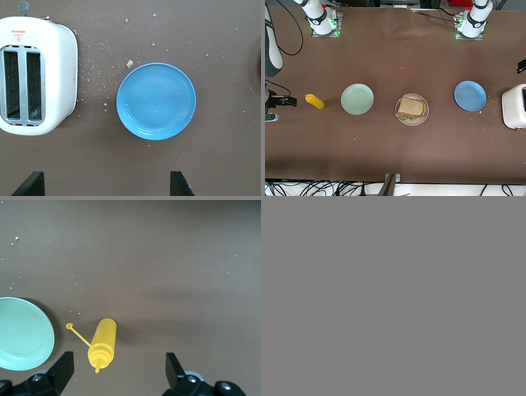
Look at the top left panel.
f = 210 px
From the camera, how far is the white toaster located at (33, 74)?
About 40.4 cm.
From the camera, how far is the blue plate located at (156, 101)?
About 55.5 cm.
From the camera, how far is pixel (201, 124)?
About 57.7 cm.
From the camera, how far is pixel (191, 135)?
About 58.3 cm.
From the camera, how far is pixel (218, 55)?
About 53.9 cm.
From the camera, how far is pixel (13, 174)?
About 59.7 cm.
